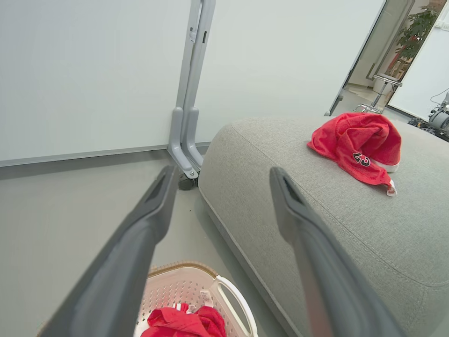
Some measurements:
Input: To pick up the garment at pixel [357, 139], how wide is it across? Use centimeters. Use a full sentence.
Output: Side to side, the width of the garment at pixel [357, 139] is about 16.1 centimeters.
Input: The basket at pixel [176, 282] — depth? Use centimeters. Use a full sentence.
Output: From the viewpoint of this photo, the basket at pixel [176, 282] is 43.6 centimeters away.
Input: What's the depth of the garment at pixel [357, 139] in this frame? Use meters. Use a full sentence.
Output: From the viewpoint of this photo, the garment at pixel [357, 139] is 0.423 meters away.
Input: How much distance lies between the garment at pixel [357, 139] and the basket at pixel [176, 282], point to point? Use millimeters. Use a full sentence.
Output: The garment at pixel [357, 139] and the basket at pixel [176, 282] sit about 436 millimeters from each other.
